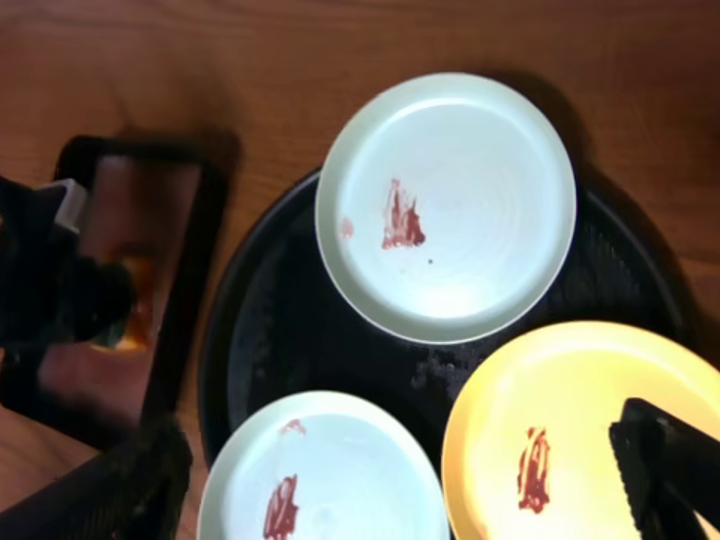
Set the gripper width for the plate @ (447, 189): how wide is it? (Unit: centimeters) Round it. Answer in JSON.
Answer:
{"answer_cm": 19}
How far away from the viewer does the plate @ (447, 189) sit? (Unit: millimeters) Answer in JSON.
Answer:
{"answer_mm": 351}
